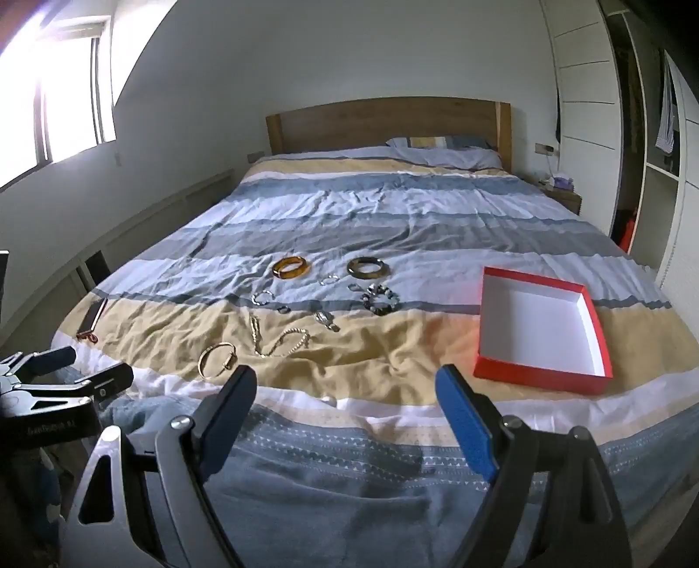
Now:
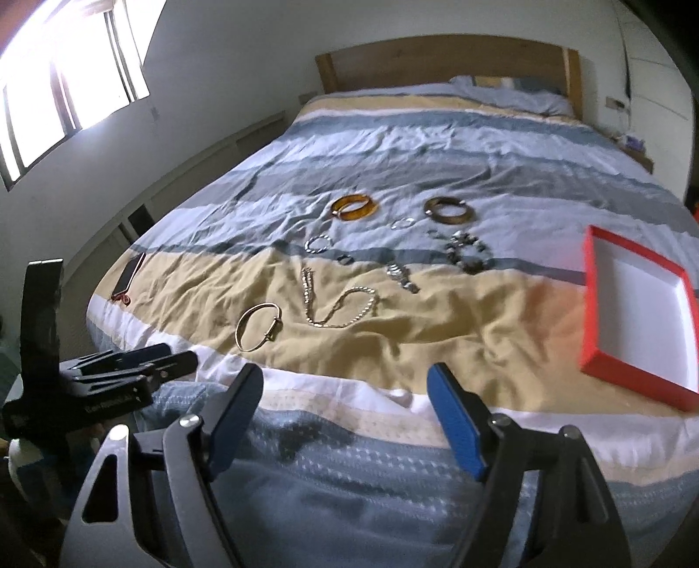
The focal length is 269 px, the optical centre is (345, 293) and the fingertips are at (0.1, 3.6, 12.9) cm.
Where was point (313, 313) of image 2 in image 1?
[260, 349]
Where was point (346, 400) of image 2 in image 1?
[287, 403]
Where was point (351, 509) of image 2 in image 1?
[295, 473]
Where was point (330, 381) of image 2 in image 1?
[276, 390]
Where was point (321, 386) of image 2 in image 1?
[269, 394]
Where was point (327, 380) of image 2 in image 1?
[274, 390]
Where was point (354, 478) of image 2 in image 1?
[294, 446]
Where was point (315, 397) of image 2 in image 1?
[265, 400]
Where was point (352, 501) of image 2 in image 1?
[295, 468]
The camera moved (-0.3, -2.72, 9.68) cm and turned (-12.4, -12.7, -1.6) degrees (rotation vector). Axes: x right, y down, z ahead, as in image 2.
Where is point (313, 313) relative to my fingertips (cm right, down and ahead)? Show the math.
Match in image 1: (260, 349)
Lens distortion: too large to triangulate
Depth by eye ~ 30.0 cm
Right of the camera = (x - centre x) * depth / focal length = (313 - 345) * 30.0 / 269 = -3.6 cm
Down from the camera = (y - centre y) * depth / focal length = (313 - 293) * 30.0 / 269 = 2.2 cm
Offset = (right, down, depth) - fingertips = (-3.6, 2.2, 30.0) - (0.1, 3.6, 12.9) = (-3.7, -1.4, 17.1) cm
Between the fingers? no
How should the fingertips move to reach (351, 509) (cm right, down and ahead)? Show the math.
Match in image 1: (295, 473)
Lens distortion: too large to triangulate
Depth by eye ~ 14.5 cm
Right of the camera ~ 0.4 cm
Down from the camera ~ 15.4 cm
Offset = (right, down, depth) - fingertips = (0.4, 15.4, 14.5) - (0.1, 3.6, 12.9) = (0.3, 11.8, 1.6) cm
Between the fingers? no
